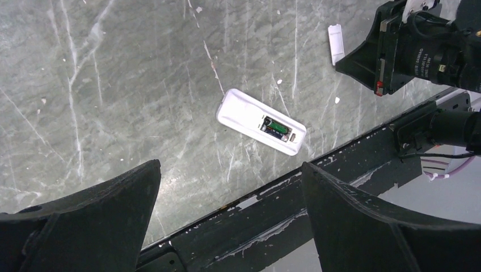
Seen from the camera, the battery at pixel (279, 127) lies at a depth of 340 mm.
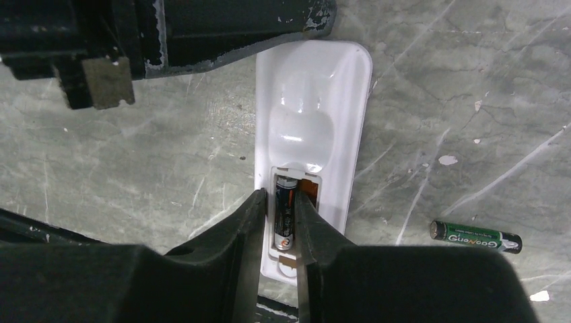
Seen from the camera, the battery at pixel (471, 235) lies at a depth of 149 mm.
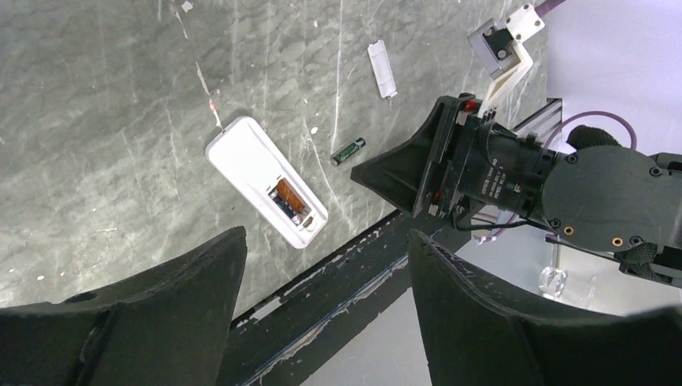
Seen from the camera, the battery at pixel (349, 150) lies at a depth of 355 mm.
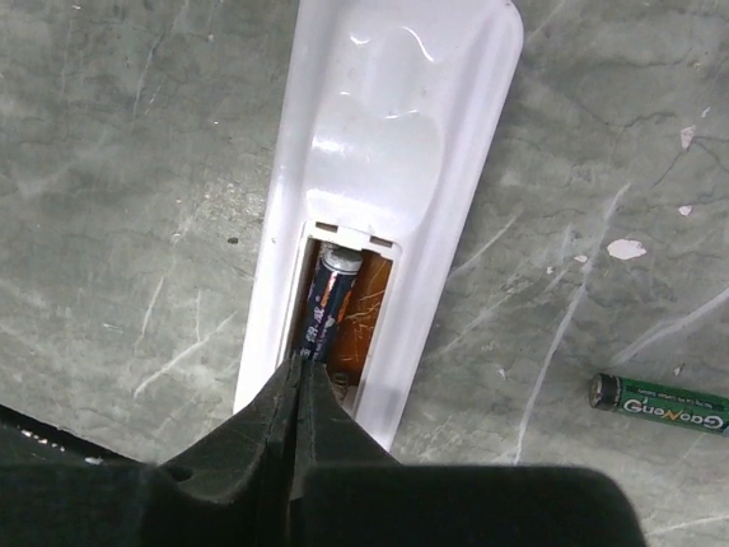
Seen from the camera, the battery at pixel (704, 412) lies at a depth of 141 mm.
